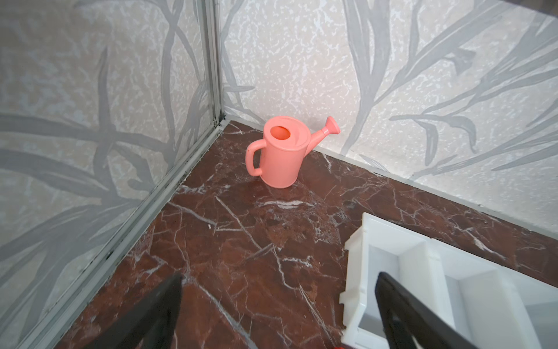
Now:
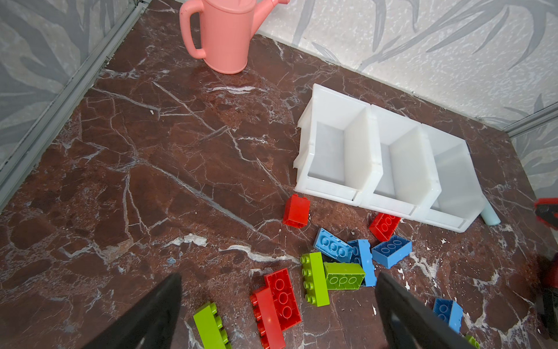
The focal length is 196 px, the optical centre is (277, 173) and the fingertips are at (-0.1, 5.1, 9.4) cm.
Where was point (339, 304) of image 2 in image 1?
out of view
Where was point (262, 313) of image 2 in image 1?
out of view
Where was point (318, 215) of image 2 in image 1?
out of view
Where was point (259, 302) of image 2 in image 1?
out of view
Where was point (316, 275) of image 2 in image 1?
out of view
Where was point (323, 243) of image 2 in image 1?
out of view
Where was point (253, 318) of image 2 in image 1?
out of view
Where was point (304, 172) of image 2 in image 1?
[353, 324]
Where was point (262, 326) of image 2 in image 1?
out of view
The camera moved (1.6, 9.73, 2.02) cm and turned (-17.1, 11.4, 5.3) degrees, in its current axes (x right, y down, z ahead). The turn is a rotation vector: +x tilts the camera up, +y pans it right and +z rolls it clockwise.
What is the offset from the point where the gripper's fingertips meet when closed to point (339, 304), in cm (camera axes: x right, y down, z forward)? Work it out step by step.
Match in image 1: out of view, so can't triangulate
Depth by eye ≈ 30.3 cm
Right of the camera ≈ 9.6 cm
Down from the camera ≈ 19.0 cm
Offset = (right, down, depth) − fingertips = (9.6, 19.0, 30.3) − (-0.1, 5.1, 9.4) = (9.7, 13.9, 20.9) cm
Would the fingertips close on that exact spot? no
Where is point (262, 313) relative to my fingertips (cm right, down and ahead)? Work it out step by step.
Match in image 1: out of view, so can't triangulate
Depth by eye ≈ 24.5 cm
Right of the camera ≈ -1.9 cm
Down from the camera ≈ 16.4 cm
Offset = (right, down, depth) − fingertips = (-1.9, 16.4, 24.5) − (-0.1, 5.1, 9.4) = (-1.8, 11.3, 15.1) cm
Would the fingertips close on that exact spot? no
